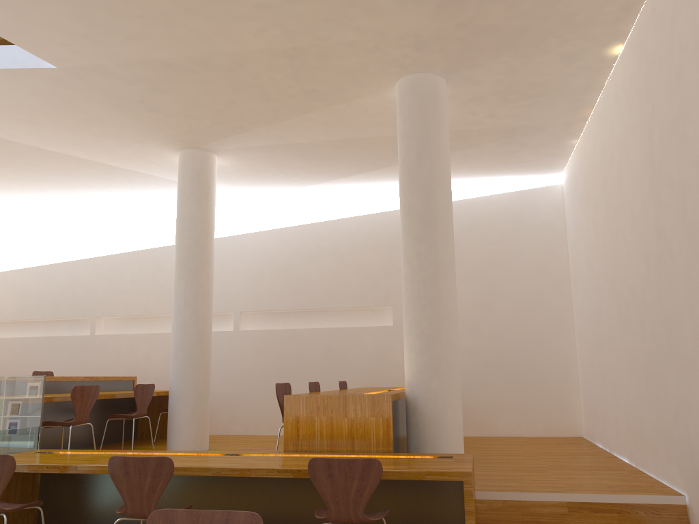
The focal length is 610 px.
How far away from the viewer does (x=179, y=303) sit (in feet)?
21.2

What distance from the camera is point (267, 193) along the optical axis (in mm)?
8317

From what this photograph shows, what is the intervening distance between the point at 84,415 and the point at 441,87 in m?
4.14

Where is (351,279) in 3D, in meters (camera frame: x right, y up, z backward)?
(0.02, -0.23, -8.07)

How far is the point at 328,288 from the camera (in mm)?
8120

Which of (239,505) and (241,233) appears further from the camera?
(241,233)

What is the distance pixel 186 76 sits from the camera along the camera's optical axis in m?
5.15

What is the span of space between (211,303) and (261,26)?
3.24 metres

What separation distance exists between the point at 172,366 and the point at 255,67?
3.23 meters

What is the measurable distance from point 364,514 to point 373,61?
3.35 m

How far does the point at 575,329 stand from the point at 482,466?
3070mm

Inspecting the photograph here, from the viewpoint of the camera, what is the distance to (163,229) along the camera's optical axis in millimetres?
8920

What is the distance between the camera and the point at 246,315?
852 cm

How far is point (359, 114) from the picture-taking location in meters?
5.78

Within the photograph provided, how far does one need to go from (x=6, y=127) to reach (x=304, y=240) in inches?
147

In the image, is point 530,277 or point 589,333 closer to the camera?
point 589,333

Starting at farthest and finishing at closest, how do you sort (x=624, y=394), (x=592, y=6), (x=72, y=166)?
(x=72, y=166) → (x=624, y=394) → (x=592, y=6)

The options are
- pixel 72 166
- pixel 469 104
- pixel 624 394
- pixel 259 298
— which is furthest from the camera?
pixel 259 298

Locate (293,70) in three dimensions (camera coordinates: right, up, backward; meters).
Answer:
(-0.46, 1.57, -4.98)

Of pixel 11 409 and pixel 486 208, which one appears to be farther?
pixel 486 208

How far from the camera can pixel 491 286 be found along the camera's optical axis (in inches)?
303

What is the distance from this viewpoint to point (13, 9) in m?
4.17

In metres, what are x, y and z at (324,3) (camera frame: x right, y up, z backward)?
(-0.17, 1.73, -4.04)
